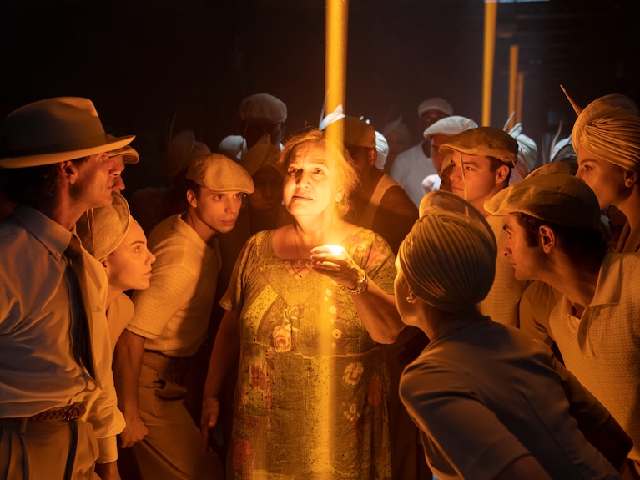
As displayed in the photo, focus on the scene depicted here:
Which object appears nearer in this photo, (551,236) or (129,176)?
(551,236)

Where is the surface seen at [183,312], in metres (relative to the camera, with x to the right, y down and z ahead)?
(-0.72, 0.38, 4.13)

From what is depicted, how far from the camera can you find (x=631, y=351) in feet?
9.02

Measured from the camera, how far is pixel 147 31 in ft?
34.8

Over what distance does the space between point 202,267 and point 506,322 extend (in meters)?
1.62

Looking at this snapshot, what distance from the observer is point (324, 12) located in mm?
10180

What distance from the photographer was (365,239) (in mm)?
3657

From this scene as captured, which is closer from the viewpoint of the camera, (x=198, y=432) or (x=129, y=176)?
(x=198, y=432)

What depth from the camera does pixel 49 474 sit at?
2.86 metres

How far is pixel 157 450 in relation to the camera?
406 cm

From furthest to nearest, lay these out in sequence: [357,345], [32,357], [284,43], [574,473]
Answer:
[284,43]
[357,345]
[32,357]
[574,473]

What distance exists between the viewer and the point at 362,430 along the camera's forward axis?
11.8 feet

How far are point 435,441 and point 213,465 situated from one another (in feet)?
7.73

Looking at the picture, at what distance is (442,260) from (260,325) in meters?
1.54

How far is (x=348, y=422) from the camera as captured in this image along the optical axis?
354 cm

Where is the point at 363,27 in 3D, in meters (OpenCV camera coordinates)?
(0.63, -3.10, 11.36)

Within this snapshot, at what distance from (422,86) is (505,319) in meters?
10.2

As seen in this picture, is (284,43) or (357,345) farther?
(284,43)

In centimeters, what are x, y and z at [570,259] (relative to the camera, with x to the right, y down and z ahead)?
(91, 7, 284)

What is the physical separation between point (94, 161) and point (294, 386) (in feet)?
4.41

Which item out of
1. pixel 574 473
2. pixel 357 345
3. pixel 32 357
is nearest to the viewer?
pixel 574 473

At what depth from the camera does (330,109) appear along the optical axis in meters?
6.60

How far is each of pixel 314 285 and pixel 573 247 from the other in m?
1.22
